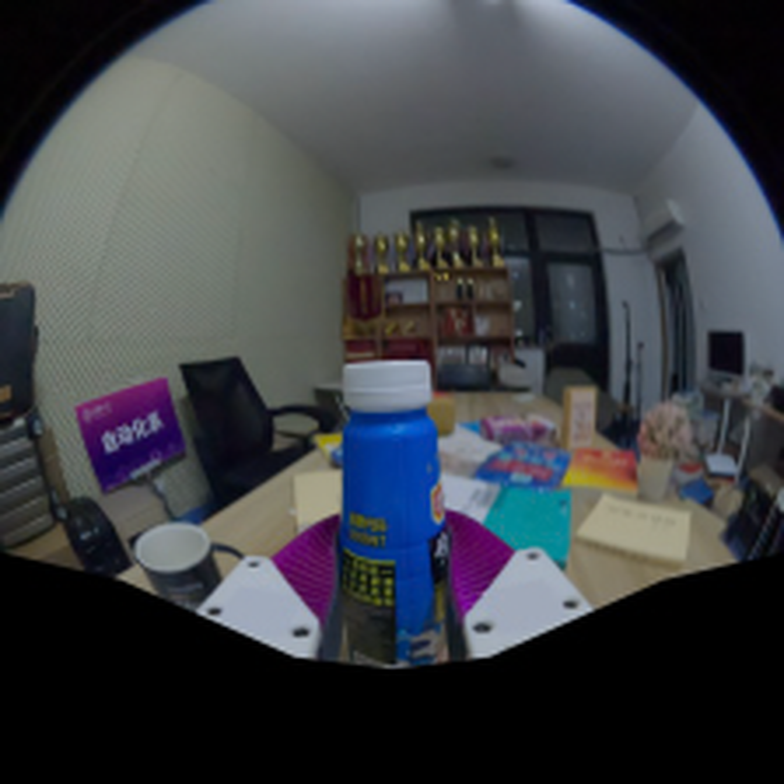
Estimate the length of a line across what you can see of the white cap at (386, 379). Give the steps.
Actual span ≈ 1.6 cm
Edges: (386, 362), (386, 411)
Apparent span = 411 − 362 = 49 px
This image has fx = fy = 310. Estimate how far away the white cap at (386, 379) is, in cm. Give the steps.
Distance from the camera = focal length × actual span / apparent span = 310 × 1.6 / 49 = 10.1 cm
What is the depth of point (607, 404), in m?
2.212
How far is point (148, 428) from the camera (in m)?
1.126
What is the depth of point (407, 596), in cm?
9.7
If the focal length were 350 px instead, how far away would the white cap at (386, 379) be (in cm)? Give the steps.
Distance from the camera = focal length × actual span / apparent span = 350 × 1.6 / 49 = 11.4 cm
